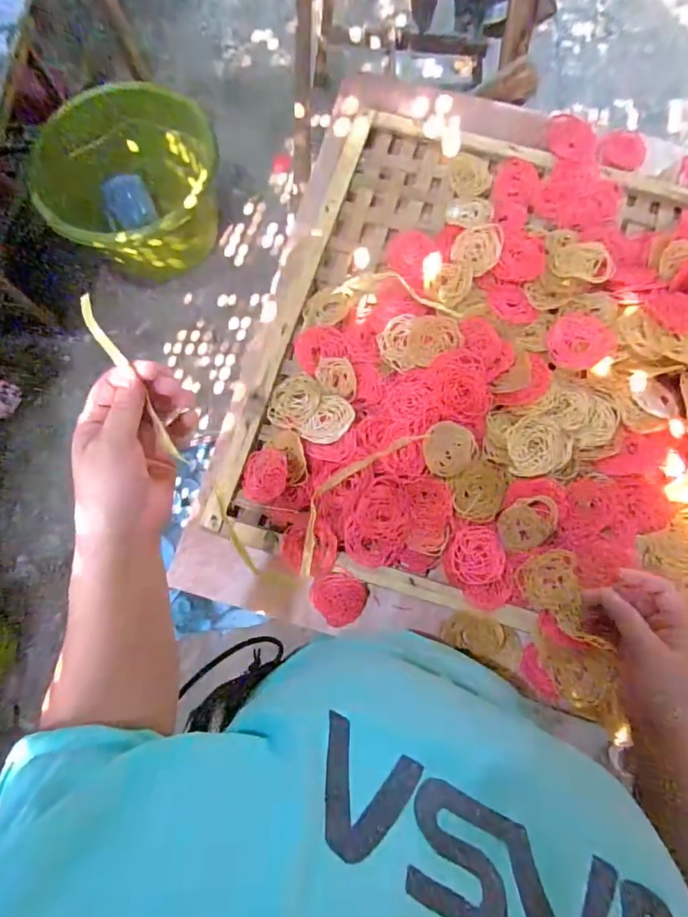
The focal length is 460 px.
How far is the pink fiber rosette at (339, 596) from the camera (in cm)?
51.4
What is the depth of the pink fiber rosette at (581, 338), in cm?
52.4
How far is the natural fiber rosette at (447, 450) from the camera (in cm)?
50.7
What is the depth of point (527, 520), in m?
0.497
